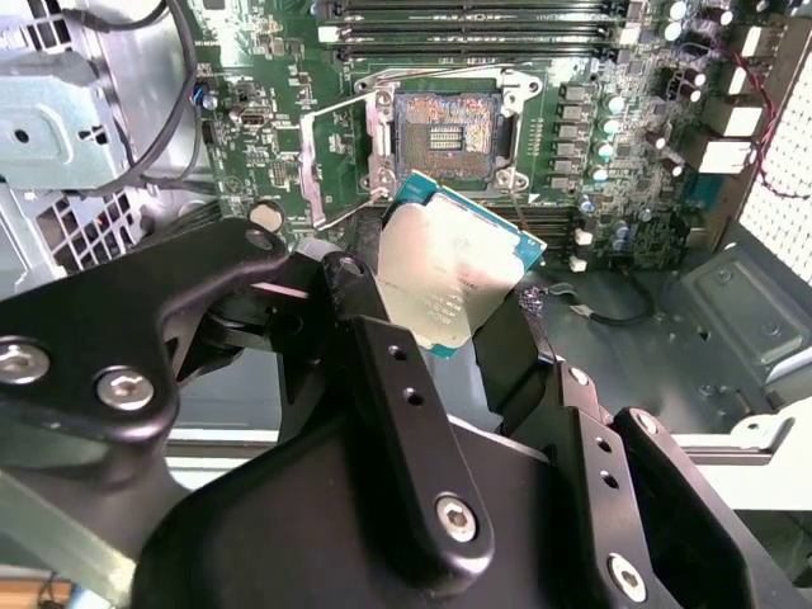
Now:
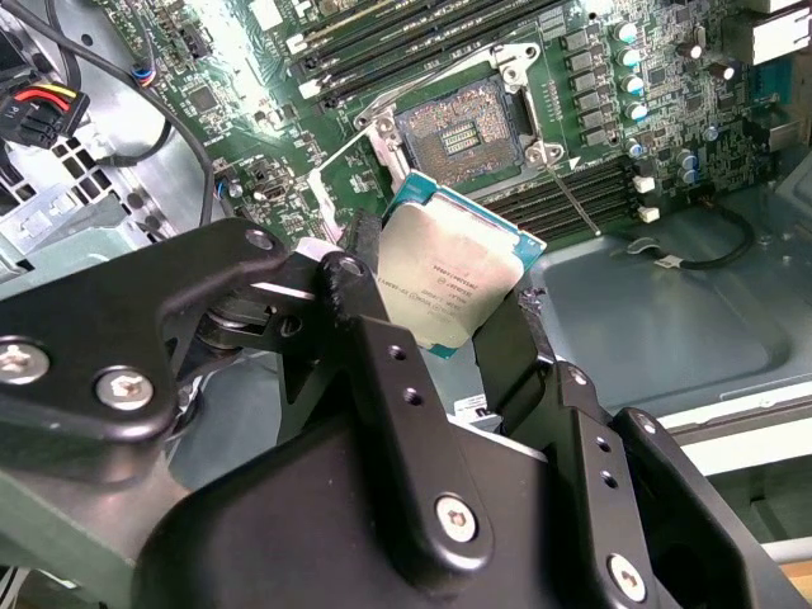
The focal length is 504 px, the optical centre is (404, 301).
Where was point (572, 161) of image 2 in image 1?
[532, 196]
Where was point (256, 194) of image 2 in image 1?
[232, 115]
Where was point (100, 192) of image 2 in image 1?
[57, 44]
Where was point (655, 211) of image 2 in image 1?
[583, 263]
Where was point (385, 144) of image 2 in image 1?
[377, 115]
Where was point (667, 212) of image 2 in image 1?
[590, 268]
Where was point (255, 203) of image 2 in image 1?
[226, 123]
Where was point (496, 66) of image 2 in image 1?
[501, 87]
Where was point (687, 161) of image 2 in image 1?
[620, 231]
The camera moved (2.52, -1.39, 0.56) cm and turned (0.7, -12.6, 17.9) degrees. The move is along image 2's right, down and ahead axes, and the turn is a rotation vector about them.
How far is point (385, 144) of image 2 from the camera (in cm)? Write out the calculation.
Same point in image 1: (377, 115)
Lens distortion: small
Without the rotation = (377, 115) rotated by (-0.7, 12.6, -17.9) degrees = (431, 122)
Parallax in x = 431 - 385 = 46 px
Pixels from centre = 431 - 404 = 27 px
Depth = (focal length * move right - pixels from centre * move ahead) / parallax = (504 * 2.52 - 27 * 0.56) / 46 = (1270.08 - 15.12) / 46 = 1254.96 / 46 = 27.3 cm
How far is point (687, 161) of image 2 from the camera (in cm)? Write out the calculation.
Same point in image 1: (620, 231)
Lens distortion: small
Without the rotation = (620, 231) rotated by (-0.7, 12.6, -17.9) degrees = (727, 140)
Parallax in x = 727 - 687 = 40 px
Pixels from centre = 727 - 404 = 323 px
Depth = (focal length * move right - pixels from centre * move ahead) / parallax = (504 * 2.52 - 323 * 0.56) / 40 = (1270.08 - 180.88) / 40 = 1089.2 / 40 = 27.2 cm
